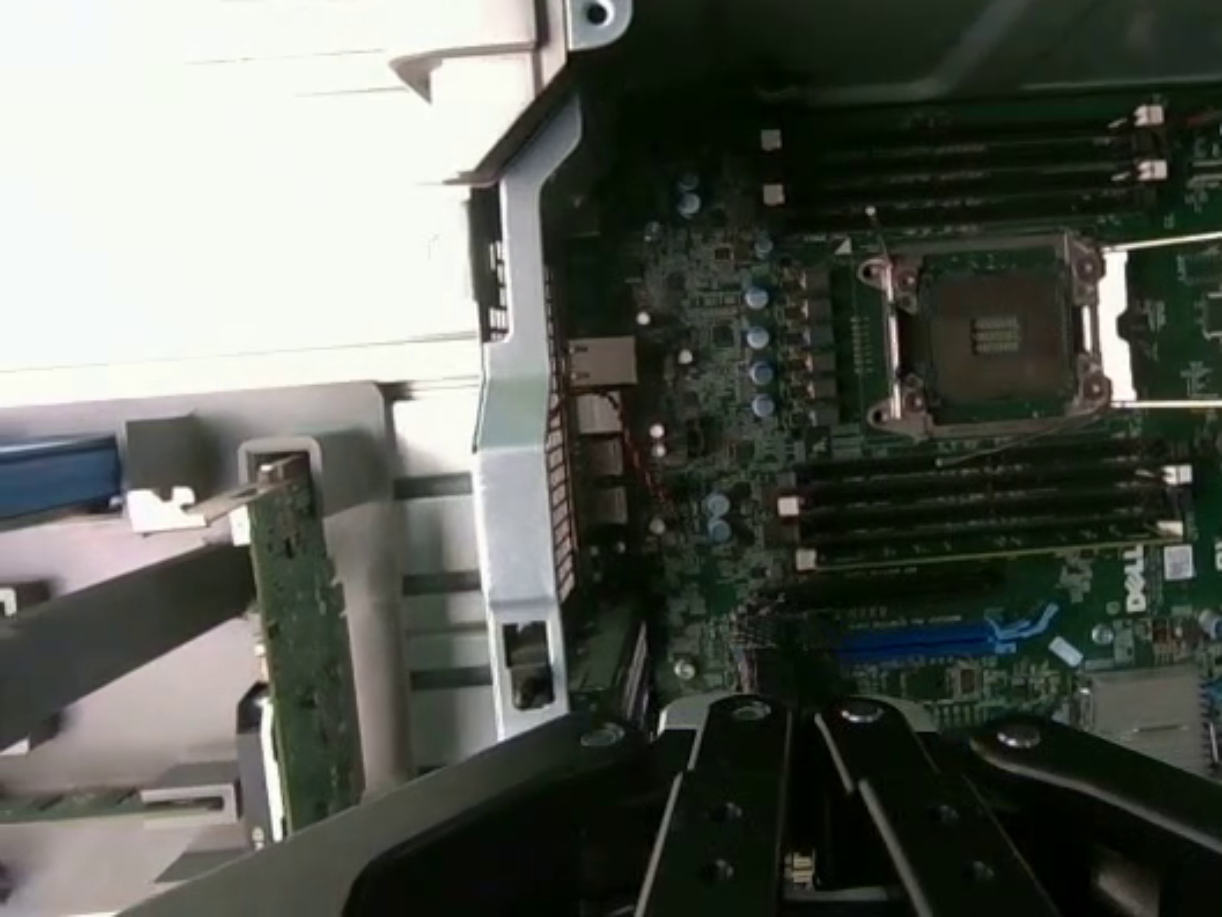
Prompt: Ignore everything else; how wide is the CPU socket?
1: 83 mm 2: 129 mm
Response: 1

Prompt: what depth is the CPU socket at
1: 352 mm 2: 242 mm 3: 748 mm 4: 513 mm
Response: 1

Prompt: Measure the motherboard near (x=961, y=397) to the CPU socket near (x=994, y=316), straight line.
1: 19 mm 2: 34 mm
Response: 2

